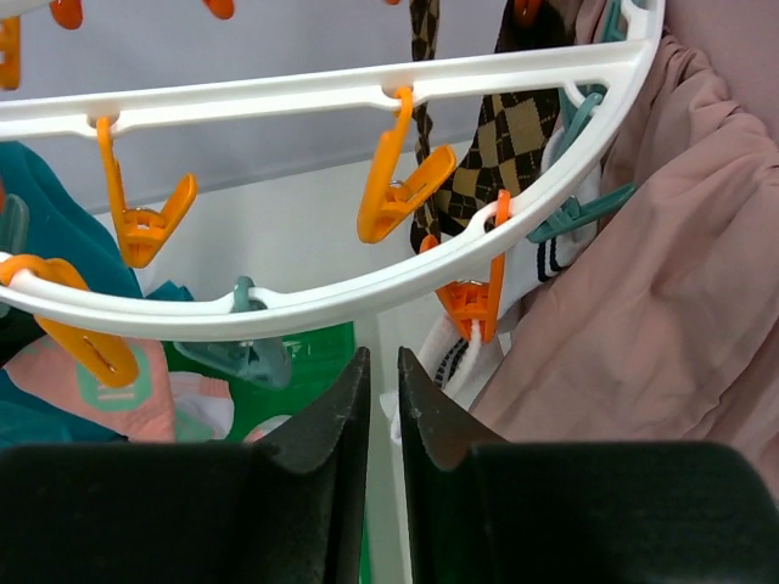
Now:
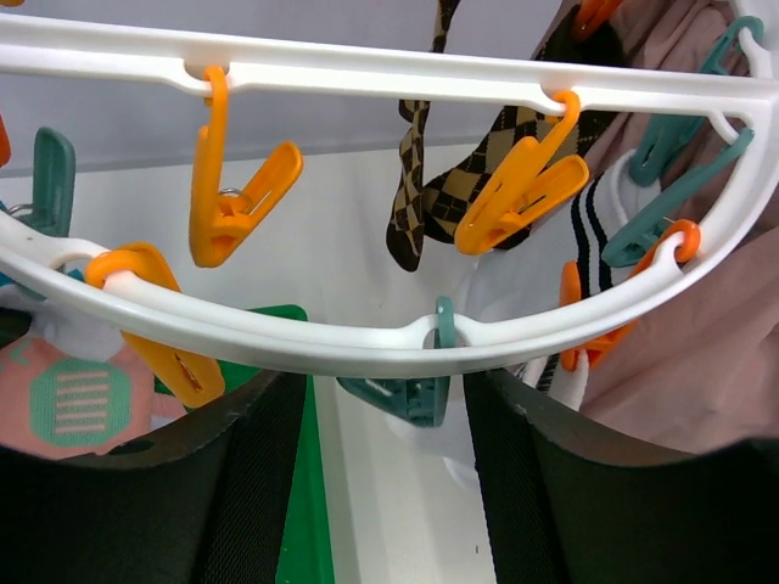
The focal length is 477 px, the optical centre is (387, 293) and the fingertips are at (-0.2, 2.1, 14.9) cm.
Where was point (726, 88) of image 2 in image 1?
[580, 57]
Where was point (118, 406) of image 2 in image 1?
[143, 380]
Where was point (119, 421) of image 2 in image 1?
[145, 391]
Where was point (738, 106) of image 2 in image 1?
[594, 72]
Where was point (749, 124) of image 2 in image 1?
[607, 87]
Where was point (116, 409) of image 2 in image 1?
[142, 382]
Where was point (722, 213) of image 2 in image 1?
[547, 177]
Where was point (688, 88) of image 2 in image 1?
[537, 63]
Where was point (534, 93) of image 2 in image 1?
[375, 94]
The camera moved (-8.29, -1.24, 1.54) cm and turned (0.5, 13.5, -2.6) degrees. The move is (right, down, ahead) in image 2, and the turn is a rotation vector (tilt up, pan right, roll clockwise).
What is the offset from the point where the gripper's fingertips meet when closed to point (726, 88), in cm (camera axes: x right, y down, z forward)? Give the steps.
In image 1: (580, 57)
Lens distortion: small
Without the rotation = (580, 57) rotated by (-0.5, -13.5, 2.6) degrees = (468, 83)
Shift in x = 468 - 726 = -258 px
Pixels from centre = 468 - 387 = 81 px
Depth = (focal length × move right - pixels from centre × move ahead) / shift = (477 × (-8.29) - 81 × 1.54) / (-258) = (-3954.33 - 124.74) / (-258) = -4079.07 / (-258) = 15.8 cm
Right of the camera ≈ 11.4 cm
Down from the camera ≈ -6.9 cm
From the fingertips = (right, down, depth) - fingertips = (11.4, -6.9, 15.8) - (-0.2, 2.1, 14.9) = (11.6, -9.0, 0.9) cm
Between the fingers? no
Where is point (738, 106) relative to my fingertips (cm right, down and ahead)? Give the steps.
In image 1: (594, 72)
Lens distortion: small
Without the rotation = (594, 72) rotated by (-0.5, -13.5, 2.6) degrees = (479, 99)
Shift in x = 479 - 738 = -259 px
Pixels from centre = 479 - 387 = 92 px
Depth = (focal length × move right - pixels from centre × move ahead) / shift = (477 × (-8.29) - 92 × 1.54) / (-259) = (-3954.33 - 141.68) / (-259) = -4096.01 / (-259) = 15.8 cm
Right of the camera ≈ 11.8 cm
Down from the camera ≈ -6.3 cm
From the fingertips = (right, down, depth) - fingertips = (11.8, -6.3, 15.8) - (-0.2, 2.1, 14.9) = (12.0, -8.4, 0.9) cm
Between the fingers? no
